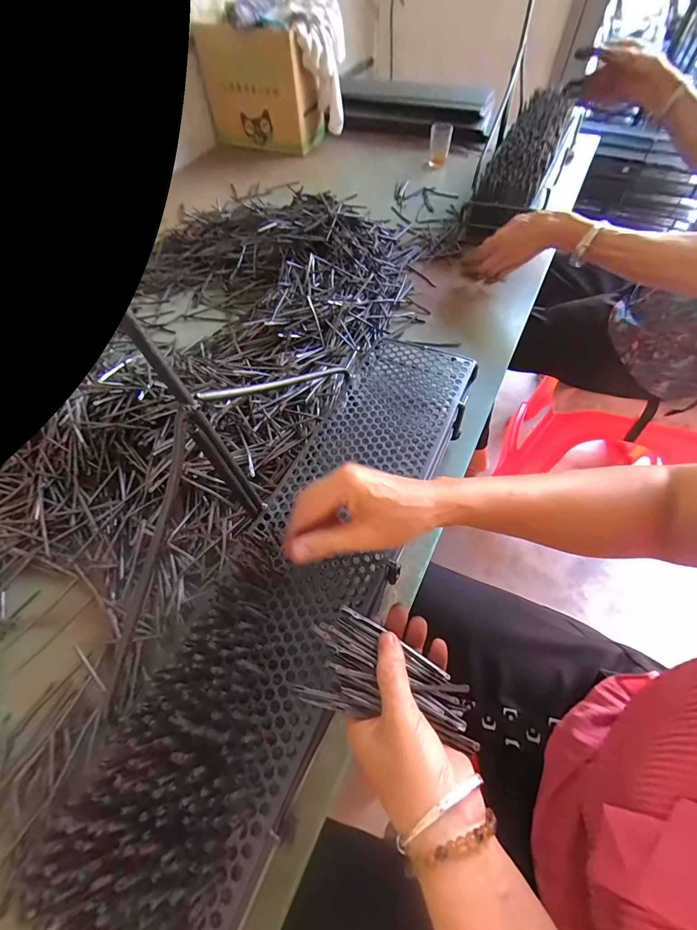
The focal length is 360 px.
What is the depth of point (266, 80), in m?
0.941
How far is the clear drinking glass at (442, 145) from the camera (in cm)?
93.9
